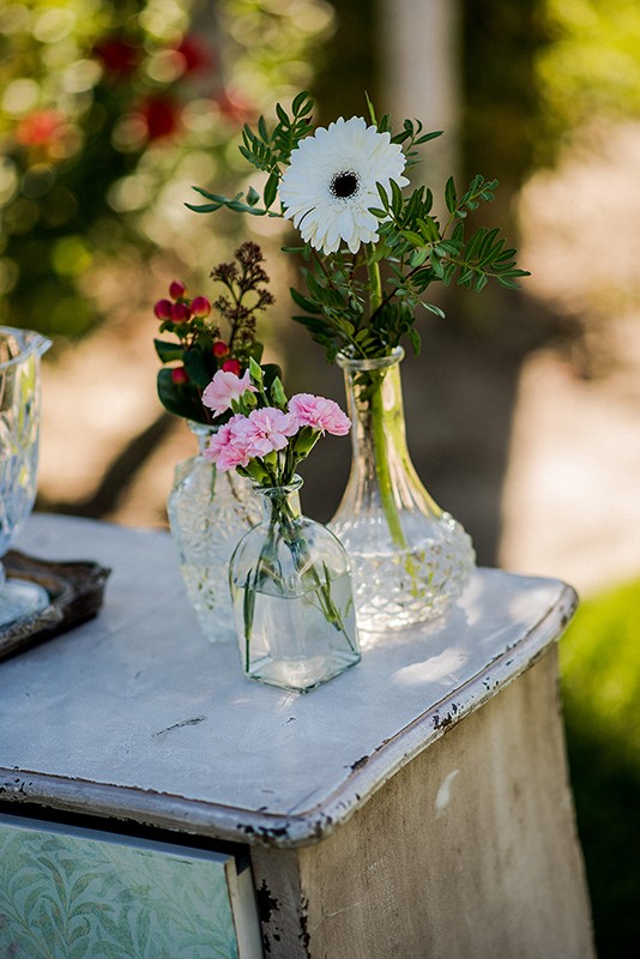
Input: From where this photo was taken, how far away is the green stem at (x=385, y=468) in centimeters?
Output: about 142 cm
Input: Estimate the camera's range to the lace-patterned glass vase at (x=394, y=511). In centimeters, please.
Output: about 143 cm
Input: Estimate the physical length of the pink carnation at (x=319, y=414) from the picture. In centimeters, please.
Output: about 4 cm
